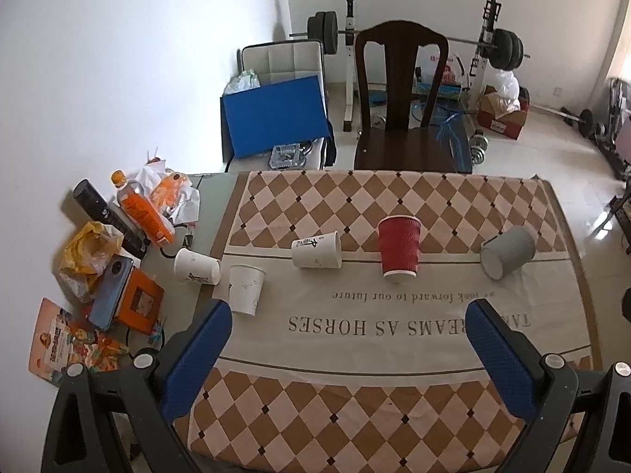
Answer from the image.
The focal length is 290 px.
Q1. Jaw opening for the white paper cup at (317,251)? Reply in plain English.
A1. The white paper cup at (317,251): about 6.1 cm.

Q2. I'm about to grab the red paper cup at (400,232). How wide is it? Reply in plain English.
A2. Maybe 7.6 cm.

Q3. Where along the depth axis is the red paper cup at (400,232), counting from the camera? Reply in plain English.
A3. 53.3 cm or so.

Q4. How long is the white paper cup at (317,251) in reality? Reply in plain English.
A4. Best guess, 9.8 cm.

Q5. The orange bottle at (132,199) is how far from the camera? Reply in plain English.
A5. I'd estimate 46.9 cm.

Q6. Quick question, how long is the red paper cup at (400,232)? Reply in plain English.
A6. Roughly 12.4 cm at its longest.

